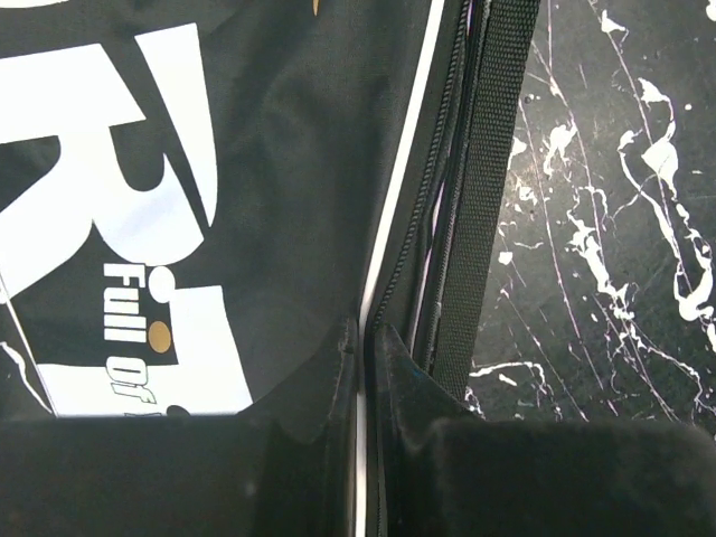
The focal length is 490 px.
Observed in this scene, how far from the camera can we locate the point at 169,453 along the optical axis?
32 millimetres

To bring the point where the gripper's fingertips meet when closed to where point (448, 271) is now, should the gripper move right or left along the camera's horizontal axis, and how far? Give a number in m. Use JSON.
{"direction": "right", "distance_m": 0.037}

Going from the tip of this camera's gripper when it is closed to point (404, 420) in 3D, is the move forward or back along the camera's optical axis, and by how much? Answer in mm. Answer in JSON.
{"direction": "back", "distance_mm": 75}

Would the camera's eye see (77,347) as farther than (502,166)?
Yes

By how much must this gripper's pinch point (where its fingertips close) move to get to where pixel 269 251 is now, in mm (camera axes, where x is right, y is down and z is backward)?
(-41, -27, -67)

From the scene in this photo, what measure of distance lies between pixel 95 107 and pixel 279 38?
7.8 cm

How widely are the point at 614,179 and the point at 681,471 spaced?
0.209m

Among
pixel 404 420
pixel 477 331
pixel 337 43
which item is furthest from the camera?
pixel 477 331

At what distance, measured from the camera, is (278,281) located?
0.723 feet

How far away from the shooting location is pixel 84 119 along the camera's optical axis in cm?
19.7

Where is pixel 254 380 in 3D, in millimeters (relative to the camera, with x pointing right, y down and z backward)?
(-50, 55, -237)

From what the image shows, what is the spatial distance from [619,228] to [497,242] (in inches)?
2.25

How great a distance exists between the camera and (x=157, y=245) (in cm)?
21.5

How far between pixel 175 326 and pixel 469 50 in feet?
0.567

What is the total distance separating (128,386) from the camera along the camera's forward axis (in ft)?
0.775

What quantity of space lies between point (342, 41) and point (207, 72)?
0.055 m

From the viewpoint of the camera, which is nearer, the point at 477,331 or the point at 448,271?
the point at 448,271

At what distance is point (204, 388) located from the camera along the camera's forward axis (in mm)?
238

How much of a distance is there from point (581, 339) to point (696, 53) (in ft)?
0.438

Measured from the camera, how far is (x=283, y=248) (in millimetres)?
215

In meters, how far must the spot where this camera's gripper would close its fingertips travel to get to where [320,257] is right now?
0.071

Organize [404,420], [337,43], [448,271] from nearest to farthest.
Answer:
[404,420], [337,43], [448,271]

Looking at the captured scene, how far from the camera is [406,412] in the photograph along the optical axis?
0.078m

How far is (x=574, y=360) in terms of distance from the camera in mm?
239

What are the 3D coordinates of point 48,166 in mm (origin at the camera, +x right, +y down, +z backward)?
(-127, -42, -201)

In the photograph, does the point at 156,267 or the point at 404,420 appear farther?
the point at 156,267

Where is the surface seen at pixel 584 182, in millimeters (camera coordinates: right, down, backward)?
(100, -38, -210)
